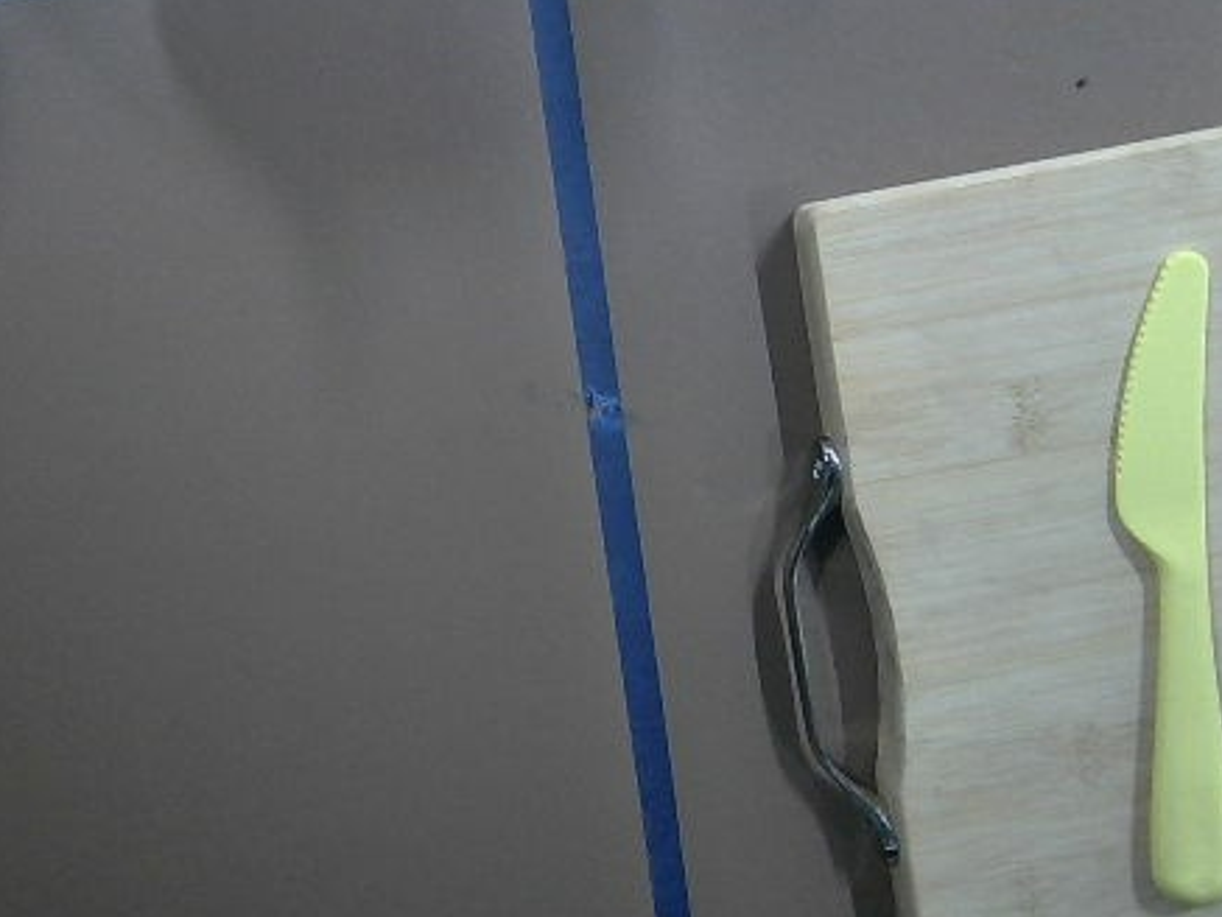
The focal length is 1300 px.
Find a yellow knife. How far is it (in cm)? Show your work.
Location: (1170, 566)
Endpoints: (1154, 279), (1188, 904)
Size in the image = sqrt((1188 - 1154)^2 + (904 - 279)^2) = 626 px
True size ≈ 16.8 cm
Distance from the camera = focal length * true size / size in the image = 1300 * 16.8 / 626 = 34.9 cm
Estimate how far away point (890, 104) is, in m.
0.34
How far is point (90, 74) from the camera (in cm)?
33.7
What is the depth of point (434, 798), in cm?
35.6
